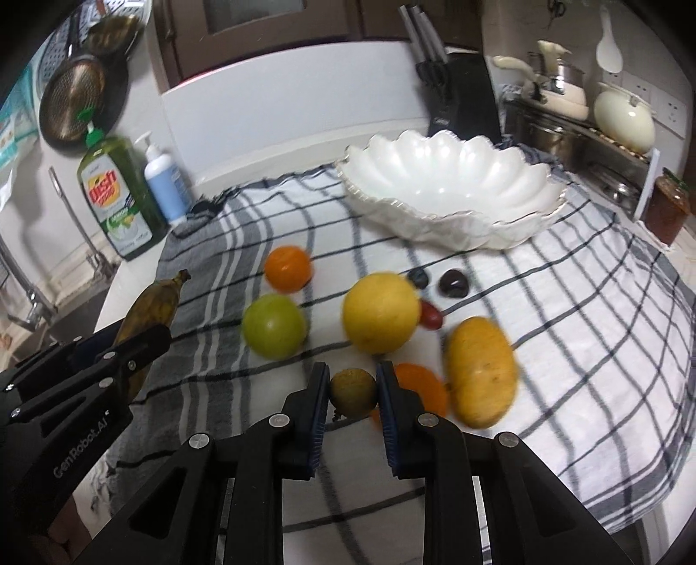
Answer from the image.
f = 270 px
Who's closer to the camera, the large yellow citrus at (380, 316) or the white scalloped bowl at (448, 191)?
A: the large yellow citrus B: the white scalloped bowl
A

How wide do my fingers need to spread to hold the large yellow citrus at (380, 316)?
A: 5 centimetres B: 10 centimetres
A

